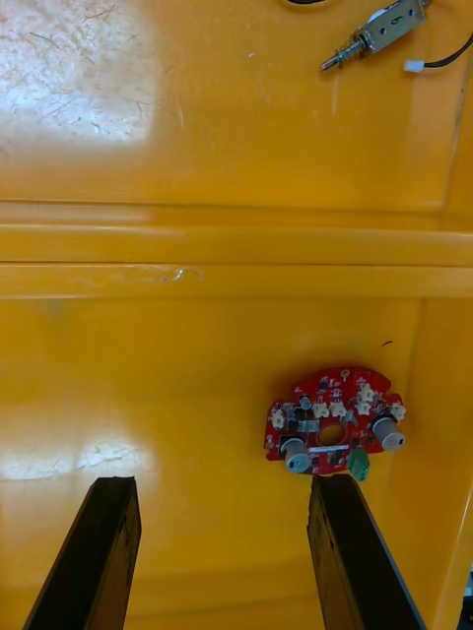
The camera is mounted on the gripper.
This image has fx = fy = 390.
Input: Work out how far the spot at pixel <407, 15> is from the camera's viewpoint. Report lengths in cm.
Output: 18 cm.
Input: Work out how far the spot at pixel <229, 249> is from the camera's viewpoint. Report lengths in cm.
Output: 16 cm.
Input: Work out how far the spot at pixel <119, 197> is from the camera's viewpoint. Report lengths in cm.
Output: 20 cm.
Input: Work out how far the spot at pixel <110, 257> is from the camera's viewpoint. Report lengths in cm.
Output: 15 cm.
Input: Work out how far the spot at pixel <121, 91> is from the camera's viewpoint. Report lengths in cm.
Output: 19 cm.
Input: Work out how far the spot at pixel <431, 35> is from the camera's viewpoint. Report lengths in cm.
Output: 20 cm.
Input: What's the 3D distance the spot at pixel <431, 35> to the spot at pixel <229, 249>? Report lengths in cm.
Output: 17 cm.
